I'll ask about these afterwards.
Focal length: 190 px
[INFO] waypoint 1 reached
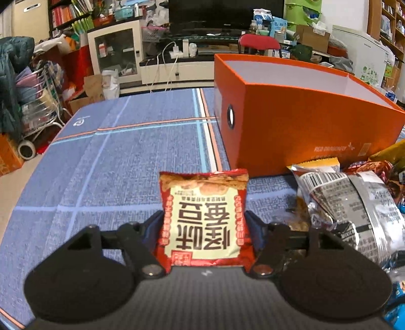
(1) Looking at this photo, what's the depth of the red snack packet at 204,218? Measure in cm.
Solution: 12.5cm
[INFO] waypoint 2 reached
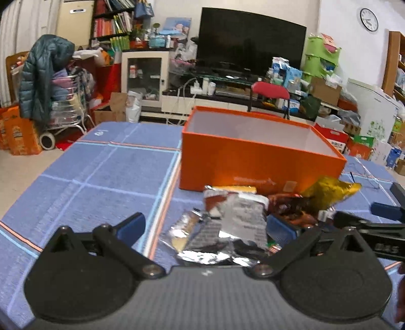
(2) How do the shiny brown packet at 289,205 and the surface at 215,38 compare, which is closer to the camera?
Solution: The shiny brown packet at 289,205
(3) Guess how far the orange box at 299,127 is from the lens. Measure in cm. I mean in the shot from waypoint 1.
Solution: 16.1cm
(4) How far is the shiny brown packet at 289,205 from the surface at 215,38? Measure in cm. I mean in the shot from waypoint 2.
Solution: 177.5cm
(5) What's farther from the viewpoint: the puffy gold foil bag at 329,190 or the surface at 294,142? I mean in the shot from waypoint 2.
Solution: The surface at 294,142
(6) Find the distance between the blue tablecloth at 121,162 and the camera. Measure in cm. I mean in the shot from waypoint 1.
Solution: 22.6cm
